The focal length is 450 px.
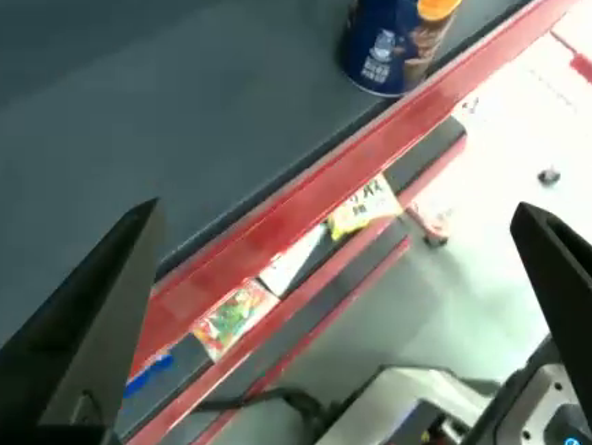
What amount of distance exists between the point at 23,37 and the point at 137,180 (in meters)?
0.14

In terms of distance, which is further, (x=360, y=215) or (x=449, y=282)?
(x=449, y=282)

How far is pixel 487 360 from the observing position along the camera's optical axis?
1265 millimetres

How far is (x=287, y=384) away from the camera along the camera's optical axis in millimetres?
1126

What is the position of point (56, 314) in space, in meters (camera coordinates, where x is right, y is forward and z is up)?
(-0.046, 0.086, -0.018)

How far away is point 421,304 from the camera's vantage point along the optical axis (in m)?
1.29

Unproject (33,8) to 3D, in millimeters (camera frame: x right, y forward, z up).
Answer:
(-179, 314, 145)

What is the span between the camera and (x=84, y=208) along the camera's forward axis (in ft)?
0.82

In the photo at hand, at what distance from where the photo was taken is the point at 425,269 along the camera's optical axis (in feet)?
4.36

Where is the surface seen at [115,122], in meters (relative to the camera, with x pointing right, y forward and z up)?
(-0.110, 0.280, 0.061)

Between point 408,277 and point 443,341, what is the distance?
8.10 inches

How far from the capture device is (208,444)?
3.305 ft

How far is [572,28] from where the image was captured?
0.73 meters

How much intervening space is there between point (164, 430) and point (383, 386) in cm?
51.5

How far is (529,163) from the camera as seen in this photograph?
1.57 m

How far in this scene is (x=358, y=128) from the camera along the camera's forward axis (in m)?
0.30

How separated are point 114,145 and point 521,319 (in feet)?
4.48

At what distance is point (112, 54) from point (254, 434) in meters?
0.96

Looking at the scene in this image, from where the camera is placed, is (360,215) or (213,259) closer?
(213,259)

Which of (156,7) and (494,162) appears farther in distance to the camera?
(494,162)

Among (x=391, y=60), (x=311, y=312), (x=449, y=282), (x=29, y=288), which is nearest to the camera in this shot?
(x=29, y=288)

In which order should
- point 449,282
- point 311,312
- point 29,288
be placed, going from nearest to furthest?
1. point 29,288
2. point 311,312
3. point 449,282

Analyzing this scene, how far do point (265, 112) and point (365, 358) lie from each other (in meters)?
1.03
